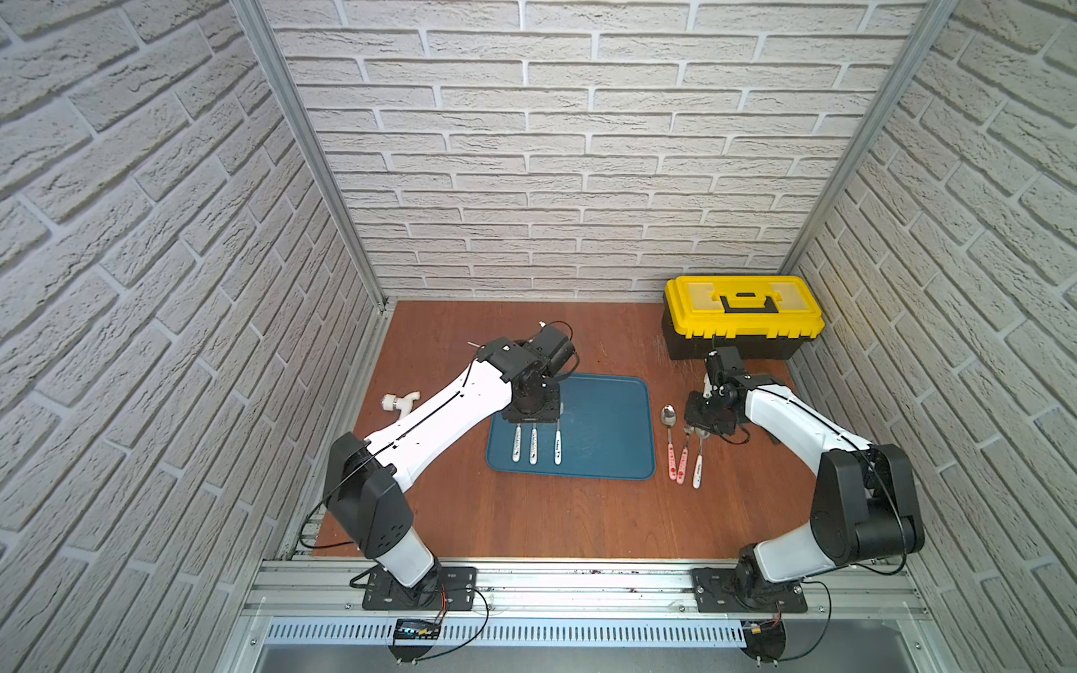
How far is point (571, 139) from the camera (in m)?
0.894
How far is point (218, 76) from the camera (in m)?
0.655
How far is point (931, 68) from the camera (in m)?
0.730
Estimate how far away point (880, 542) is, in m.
0.446
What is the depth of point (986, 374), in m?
0.630
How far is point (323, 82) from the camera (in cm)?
80.8
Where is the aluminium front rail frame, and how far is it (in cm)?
(514, 607), 74.5 cm
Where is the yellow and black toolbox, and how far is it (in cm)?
(704, 318), 97.7 cm
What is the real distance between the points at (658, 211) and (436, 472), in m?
0.827
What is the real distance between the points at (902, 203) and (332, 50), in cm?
113.0
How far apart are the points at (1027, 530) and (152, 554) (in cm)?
123.1
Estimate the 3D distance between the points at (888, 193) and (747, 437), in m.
0.583
